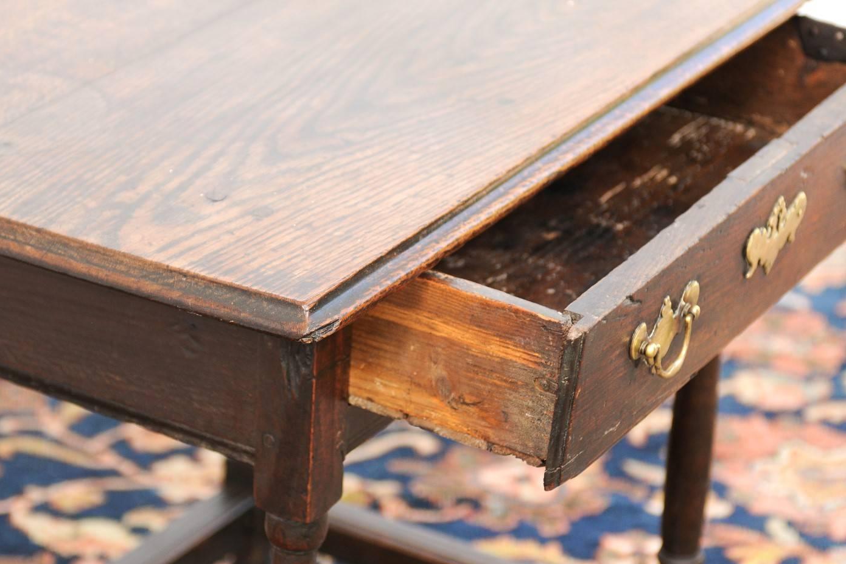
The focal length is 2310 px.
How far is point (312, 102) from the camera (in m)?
1.676
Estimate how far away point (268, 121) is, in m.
1.641
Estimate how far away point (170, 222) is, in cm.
148.1
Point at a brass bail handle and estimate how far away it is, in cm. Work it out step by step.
Location: (667, 332)
Edge pixels: (647, 365), (698, 284)
Span in pixels = √((698 - 647)² + (365 - 284)²) = 96 px
Real span ≈ 6.5 cm
Distance from the camera = focal length × real span / span in pixels = 2310 × 6.5 / 96 = 156.4 cm
